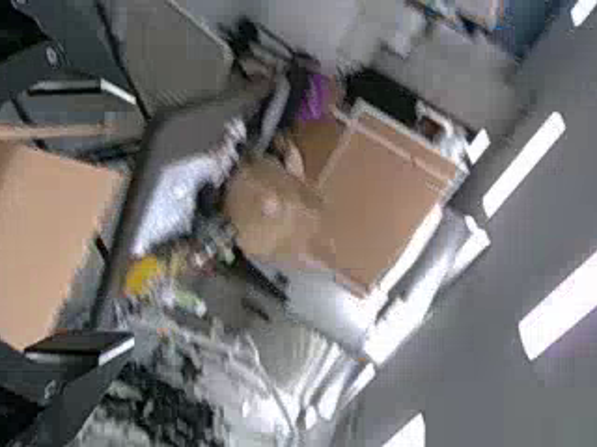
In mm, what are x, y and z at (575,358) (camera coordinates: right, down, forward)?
(1499, 733, 2109)

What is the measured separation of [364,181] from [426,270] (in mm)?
1536

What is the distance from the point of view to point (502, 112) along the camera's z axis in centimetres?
497.1

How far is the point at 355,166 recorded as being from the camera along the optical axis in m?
2.98

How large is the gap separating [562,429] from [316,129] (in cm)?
231.5

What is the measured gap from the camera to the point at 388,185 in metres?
2.99

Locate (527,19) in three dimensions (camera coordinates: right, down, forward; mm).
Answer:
(3229, -2891, 5517)

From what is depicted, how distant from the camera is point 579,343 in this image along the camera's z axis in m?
2.12

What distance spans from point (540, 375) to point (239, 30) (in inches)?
109.84

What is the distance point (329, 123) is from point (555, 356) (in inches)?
80.41

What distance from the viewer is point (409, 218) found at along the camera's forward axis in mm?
3054

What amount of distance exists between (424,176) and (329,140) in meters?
0.74

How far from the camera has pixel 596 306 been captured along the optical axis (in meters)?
2.14

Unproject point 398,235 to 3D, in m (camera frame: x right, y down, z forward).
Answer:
(0.777, 0.094, 3.111)

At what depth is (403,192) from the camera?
3.00 metres

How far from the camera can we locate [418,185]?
2957mm

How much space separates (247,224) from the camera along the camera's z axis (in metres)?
1.42
